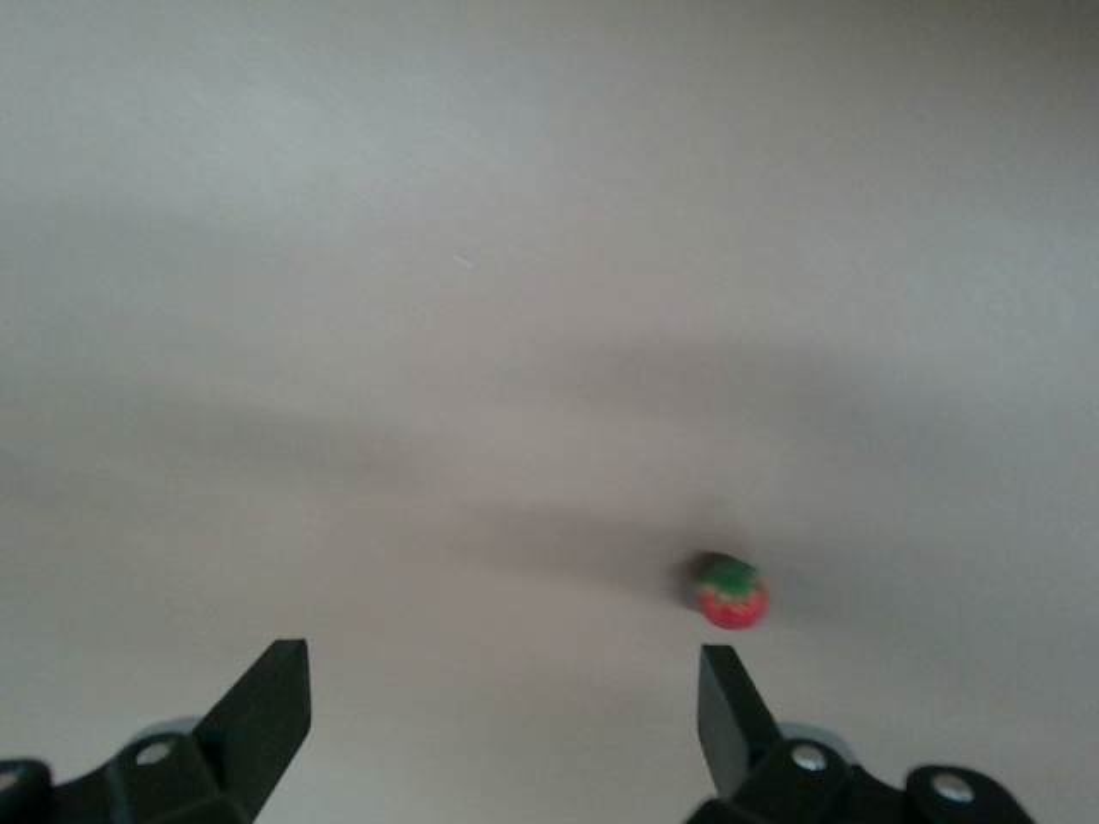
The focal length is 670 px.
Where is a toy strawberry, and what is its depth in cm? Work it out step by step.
Position in the image: (730, 593)
Endpoints: (732, 558), (732, 627)
Apparent size = 627 − 558 = 69 px
Real size ≈ 3.1 cm
Distance from the camera = focal length × real size / apparent size = 670 × 3.1 / 69 = 30.1 cm
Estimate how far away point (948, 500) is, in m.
0.313
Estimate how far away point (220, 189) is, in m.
0.294
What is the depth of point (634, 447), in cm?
31.4
